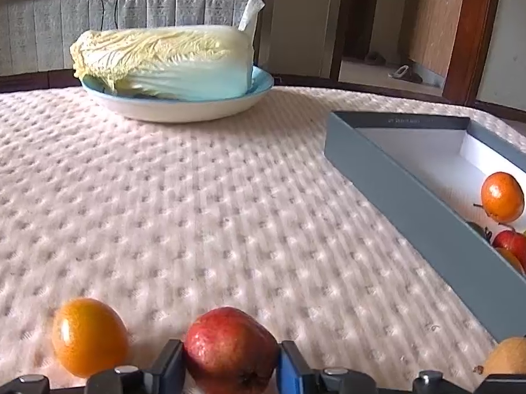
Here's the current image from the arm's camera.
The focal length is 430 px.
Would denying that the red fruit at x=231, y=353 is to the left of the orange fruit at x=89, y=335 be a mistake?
no
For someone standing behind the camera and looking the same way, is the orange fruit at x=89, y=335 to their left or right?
left
